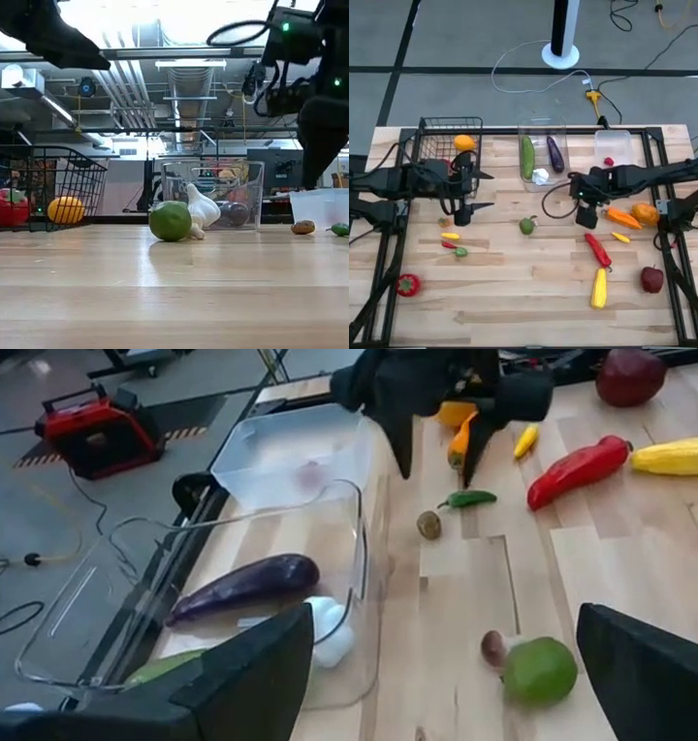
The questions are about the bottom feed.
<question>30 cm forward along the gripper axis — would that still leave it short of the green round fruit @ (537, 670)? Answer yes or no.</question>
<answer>No.</answer>
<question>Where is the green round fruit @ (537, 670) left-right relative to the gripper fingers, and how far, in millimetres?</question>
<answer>My estimate is 77 mm to the right.</answer>
